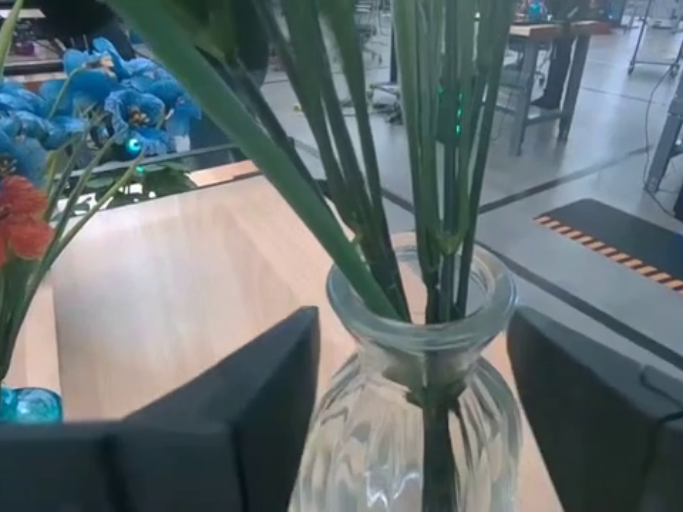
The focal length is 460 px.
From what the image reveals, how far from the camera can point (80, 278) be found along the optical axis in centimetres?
54.1

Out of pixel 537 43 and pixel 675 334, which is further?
pixel 537 43

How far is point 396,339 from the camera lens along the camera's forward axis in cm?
10.4

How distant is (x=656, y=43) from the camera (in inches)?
140.14

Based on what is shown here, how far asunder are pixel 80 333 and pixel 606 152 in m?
3.424

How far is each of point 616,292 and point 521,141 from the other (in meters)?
1.543

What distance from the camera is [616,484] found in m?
0.066

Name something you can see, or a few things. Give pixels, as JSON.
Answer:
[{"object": "clear glass vase", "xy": [411, 413]}]

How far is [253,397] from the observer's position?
6.5 cm

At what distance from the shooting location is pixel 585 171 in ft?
9.508

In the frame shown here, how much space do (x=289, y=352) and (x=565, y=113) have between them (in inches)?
145.65

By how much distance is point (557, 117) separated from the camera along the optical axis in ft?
10.700

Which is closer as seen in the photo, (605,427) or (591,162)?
(605,427)

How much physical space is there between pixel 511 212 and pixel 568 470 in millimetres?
2665

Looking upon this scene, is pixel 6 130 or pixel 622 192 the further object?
pixel 622 192

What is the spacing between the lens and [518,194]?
2679mm

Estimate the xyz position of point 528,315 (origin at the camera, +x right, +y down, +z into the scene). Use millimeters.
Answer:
(40, 13, 97)

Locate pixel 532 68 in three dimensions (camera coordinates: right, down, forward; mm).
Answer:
(1209, -1180, 2812)
